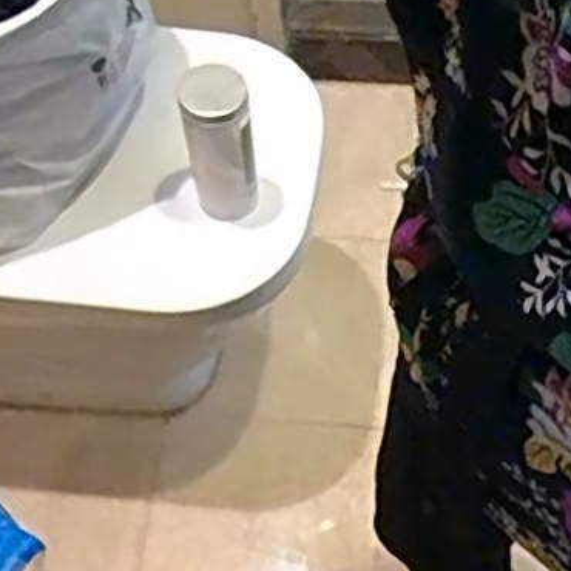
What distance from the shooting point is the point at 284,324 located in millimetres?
1399

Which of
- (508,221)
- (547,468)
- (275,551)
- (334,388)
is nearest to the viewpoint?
(508,221)

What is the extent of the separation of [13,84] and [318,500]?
68.2 cm

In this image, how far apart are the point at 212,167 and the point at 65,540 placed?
66.8cm

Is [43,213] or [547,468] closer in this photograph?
[547,468]

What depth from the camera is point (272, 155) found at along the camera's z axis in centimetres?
94.2

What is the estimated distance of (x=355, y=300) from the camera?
140.1 cm

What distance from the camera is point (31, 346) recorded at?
3.933ft

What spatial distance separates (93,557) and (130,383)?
0.828 feet

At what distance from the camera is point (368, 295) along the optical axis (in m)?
1.404

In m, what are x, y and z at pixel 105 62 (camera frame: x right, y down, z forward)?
(-0.150, -0.186, 0.829)

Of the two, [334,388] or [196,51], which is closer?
[196,51]

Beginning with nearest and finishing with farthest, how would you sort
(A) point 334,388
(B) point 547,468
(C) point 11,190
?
(B) point 547,468 < (C) point 11,190 < (A) point 334,388

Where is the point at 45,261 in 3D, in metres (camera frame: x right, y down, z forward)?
(-0.227, -0.022, 0.930)

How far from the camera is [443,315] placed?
42.6cm

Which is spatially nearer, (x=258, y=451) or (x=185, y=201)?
(x=185, y=201)

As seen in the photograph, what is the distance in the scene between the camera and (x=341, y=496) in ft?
4.093

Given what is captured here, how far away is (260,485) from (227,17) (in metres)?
0.686

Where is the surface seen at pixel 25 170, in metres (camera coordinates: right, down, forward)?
(-0.235, -0.104, 0.898)

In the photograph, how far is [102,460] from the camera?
52.65 inches

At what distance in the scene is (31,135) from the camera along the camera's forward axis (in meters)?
0.863

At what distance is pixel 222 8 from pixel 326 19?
0.620ft

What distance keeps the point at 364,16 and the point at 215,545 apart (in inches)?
33.63
